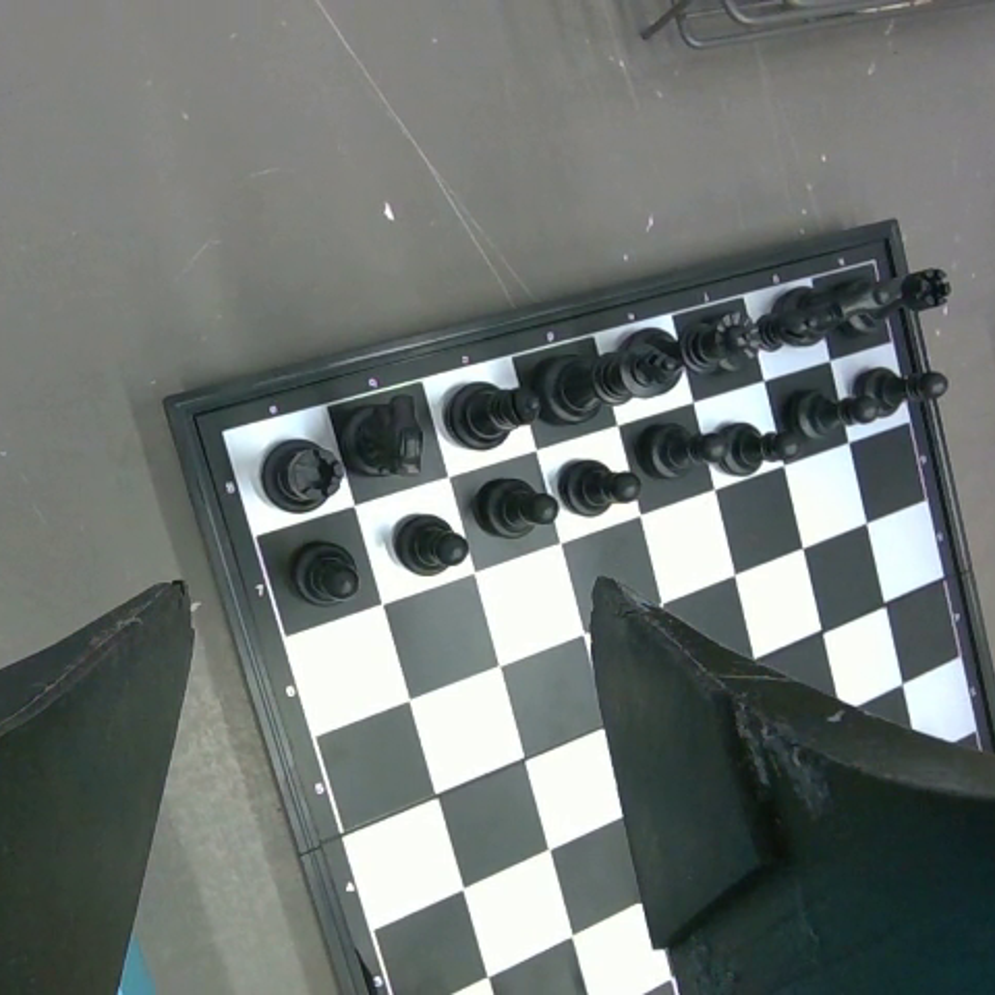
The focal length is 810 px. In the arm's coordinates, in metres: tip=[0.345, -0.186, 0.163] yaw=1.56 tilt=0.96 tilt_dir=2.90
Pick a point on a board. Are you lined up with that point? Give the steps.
Board: at (428, 714)
Going straight down, the gripper lands at: (278, 575)
Gap right in the image ~ 0.053 m
Gap up in the image ~ -0.050 m
Image right, in the arm's axes = (cos(yaw), sin(yaw)) = (cos(1.56), sin(1.56)) = (0.011, 1.000)
Image up, in the arm's axes = (-sin(yaw), cos(yaw)) = (-1.000, 0.011)
Move = gap right * image right + gap up * image up = 0.053 * (0.011, 1.000) + (-0.050) * (-1.000, 0.011) = (0.051, 0.052) m
Target = tip + move = (0.345, -0.186) + (0.051, 0.052) = (0.396, -0.134) m
Distance to move = sqrt(0.051**2 + 0.052**2) = 0.073 m
Lined up (within 0.02 m)? 0.073 >= 0.02, so no
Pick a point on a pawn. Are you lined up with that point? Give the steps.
Pawn: at (589, 486)
Going straight down, the gripper lands at: (278, 575)
Gap right in the image ~ 0.110 m
Gap up in the image ~ 0.030 m
Image right, in the arm's axes = (cos(yaw), sin(yaw)) = (cos(1.56), sin(1.56)) = (0.011, 1.000)
Image up, in the arm's axes = (-sin(yaw), cos(yaw)) = (-1.000, 0.011)
Move = gap right * image right + gap up * image up = 0.110 * (0.011, 1.000) + 0.030 * (-1.000, 0.011) = (-0.029, 0.110) m
Target = tip + move = (0.345, -0.186) + (-0.029, 0.110) = (0.316, -0.076) m
Distance to move = sqrt((-0.029)**2 + 0.110**2) = 0.114 m
Lined up (within 0.02 m)? 0.114 >= 0.02, so no
